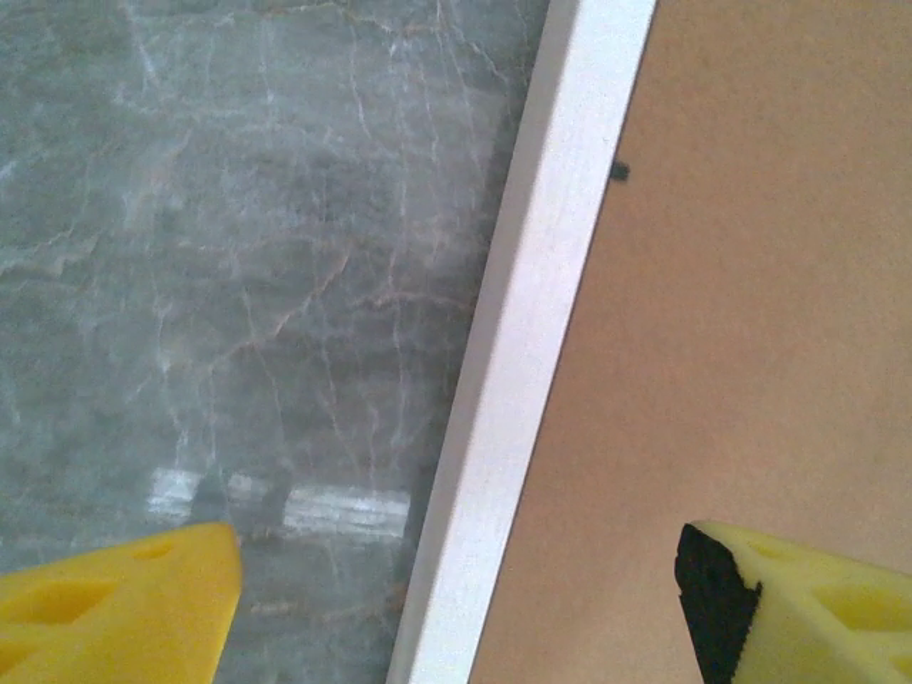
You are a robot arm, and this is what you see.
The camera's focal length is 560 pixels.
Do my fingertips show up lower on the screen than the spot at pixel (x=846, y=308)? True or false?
true

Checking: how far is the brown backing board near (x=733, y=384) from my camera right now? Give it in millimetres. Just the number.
171

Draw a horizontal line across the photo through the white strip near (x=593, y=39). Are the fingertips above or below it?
below

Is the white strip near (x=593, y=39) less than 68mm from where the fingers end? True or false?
false

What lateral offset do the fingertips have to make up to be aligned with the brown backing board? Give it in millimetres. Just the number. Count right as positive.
+85

